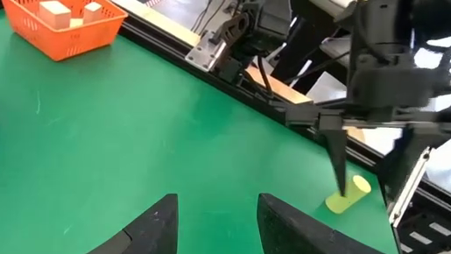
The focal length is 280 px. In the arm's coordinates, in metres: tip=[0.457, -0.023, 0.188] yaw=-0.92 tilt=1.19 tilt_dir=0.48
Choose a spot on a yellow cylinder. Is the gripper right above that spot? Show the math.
Yellow cylinder: pixel (357, 191)
Where the gripper would land: below the image
Gap right in the image ≈ 0.294 m
Gap up in the image ≈ 0.193 m
Image right, in the arm's axes = (cos(yaw), sin(yaw)) = (cos(-0.92), sin(-0.92)) = (0.606, -0.796)
Image up, in the arm's axes = (-sin(yaw), cos(yaw)) = (0.796, 0.606)
Move = gap right × image right + gap up × image up = 0.294 × (0.606, -0.796) + 0.193 × (0.796, 0.606) = (0.332, -0.117) m
Goal = tip + move = (0.457, -0.023) + (0.332, -0.117) = (0.789, -0.140) m
Distance to move = √(0.332² + (-0.117)²) = 0.352 m
Lined up (within 0.02 m)? 0.352 ≥ 0.02, so no
